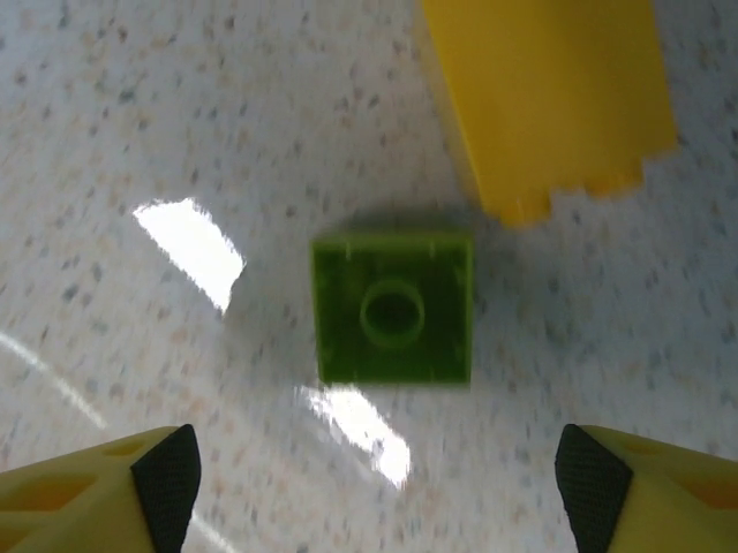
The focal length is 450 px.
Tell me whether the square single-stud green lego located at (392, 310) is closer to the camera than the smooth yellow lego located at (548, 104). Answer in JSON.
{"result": false}
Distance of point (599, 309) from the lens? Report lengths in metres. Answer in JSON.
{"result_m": 0.110}
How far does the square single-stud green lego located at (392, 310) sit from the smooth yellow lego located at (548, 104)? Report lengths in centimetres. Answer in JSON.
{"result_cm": 4.8}
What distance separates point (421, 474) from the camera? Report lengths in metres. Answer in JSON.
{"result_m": 0.126}
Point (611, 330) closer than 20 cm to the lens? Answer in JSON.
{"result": true}
